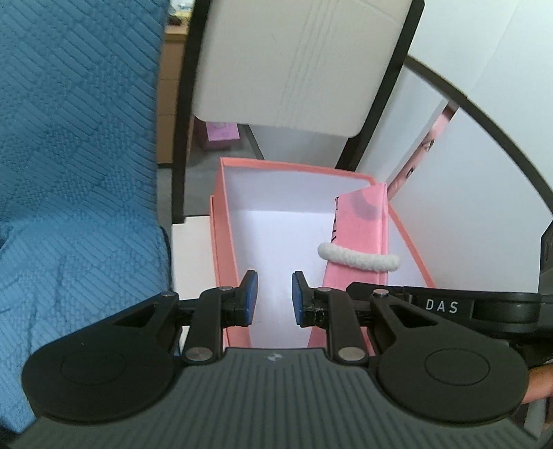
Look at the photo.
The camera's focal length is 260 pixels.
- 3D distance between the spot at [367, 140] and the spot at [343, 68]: 16.9 cm
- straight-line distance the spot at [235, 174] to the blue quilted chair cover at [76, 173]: 27.7 cm
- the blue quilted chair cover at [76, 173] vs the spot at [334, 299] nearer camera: the spot at [334, 299]
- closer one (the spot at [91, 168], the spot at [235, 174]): the spot at [91, 168]
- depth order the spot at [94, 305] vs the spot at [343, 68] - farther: the spot at [343, 68]
